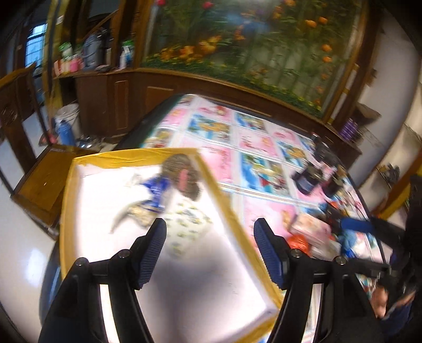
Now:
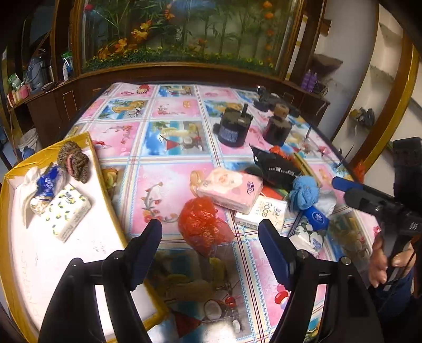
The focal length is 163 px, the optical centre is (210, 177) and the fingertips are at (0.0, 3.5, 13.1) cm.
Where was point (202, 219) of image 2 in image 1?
[301, 248]
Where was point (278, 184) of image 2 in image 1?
[335, 230]
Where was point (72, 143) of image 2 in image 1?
[186, 157]
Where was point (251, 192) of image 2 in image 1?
[325, 235]
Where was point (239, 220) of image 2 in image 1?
[314, 252]
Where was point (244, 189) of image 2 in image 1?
[322, 232]
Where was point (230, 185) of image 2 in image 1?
[314, 227]
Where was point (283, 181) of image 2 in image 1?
[339, 229]
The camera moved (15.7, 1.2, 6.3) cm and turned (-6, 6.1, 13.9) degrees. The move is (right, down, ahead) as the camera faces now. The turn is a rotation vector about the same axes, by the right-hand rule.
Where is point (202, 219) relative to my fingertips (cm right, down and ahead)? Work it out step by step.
Match in image 1: (301, 248)
Lens distortion: too large to triangulate
Depth ≈ 17.9 cm
Right of the camera = (x - centre x) · depth / focal length = (202 - 210) · 17.9 / 163 = -0.9 cm
Down from the camera = (y - centre y) · depth / focal length = (219 - 177) · 17.9 / 163 = 4.6 cm
Offset = (right, down, depth) - fingertips = (-0.9, 4.6, 17.9) - (0.0, 3.5, 13.1) = (-0.9, 1.1, 4.8) cm
Would the fingertips close on that exact spot? no
